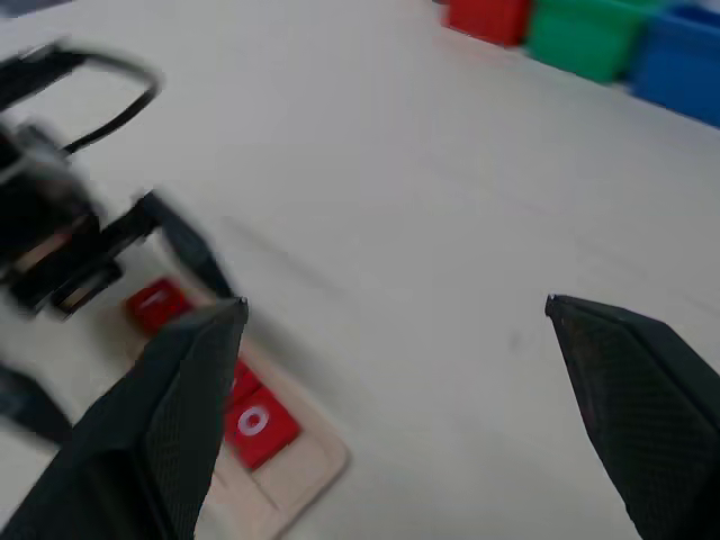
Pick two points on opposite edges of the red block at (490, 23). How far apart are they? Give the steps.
Actual size ~ 10.6 cm
Opposite edges: (447, 23), (527, 23)
Size in pixels = 527 - 447 = 80 px
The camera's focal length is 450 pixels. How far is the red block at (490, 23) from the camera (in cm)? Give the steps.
Distance = focal length * actual size / size in pixels = 450 * 10.6 / 80 = 59.6 cm
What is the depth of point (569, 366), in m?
0.096
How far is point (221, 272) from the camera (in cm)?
19.4
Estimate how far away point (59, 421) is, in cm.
15.9
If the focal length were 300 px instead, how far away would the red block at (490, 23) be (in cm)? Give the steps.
Distance = focal length * actual size / size in pixels = 300 * 10.6 / 80 = 39.8 cm
